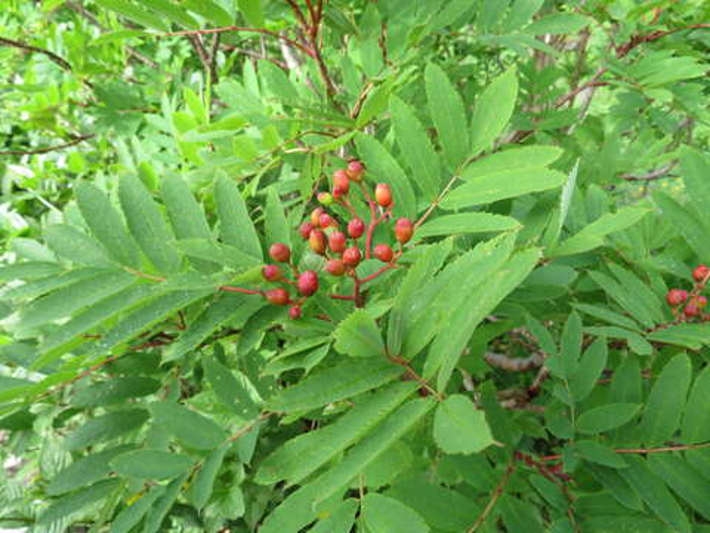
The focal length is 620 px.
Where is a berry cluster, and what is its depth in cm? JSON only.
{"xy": [339, 242], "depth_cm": 24.5}
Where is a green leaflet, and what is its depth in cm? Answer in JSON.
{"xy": [330, 437], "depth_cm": 18.9}
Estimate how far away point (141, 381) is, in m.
0.305
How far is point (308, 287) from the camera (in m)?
0.241
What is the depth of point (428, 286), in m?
0.211
